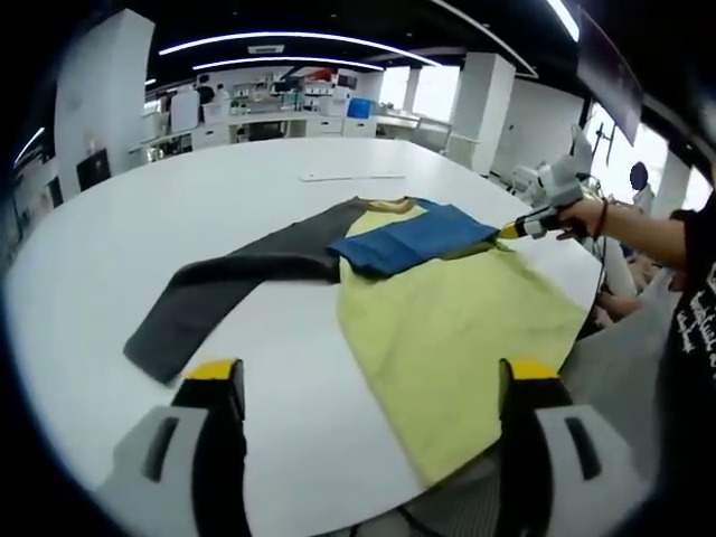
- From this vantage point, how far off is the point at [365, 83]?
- 5.798 m
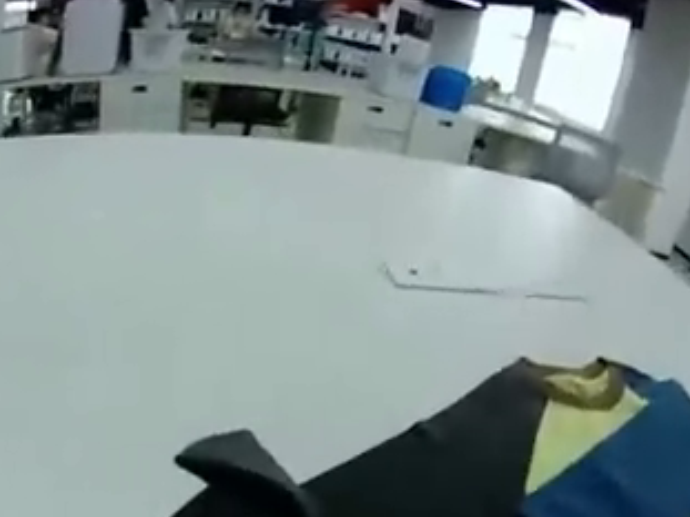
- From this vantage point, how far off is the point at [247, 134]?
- 3.199 m
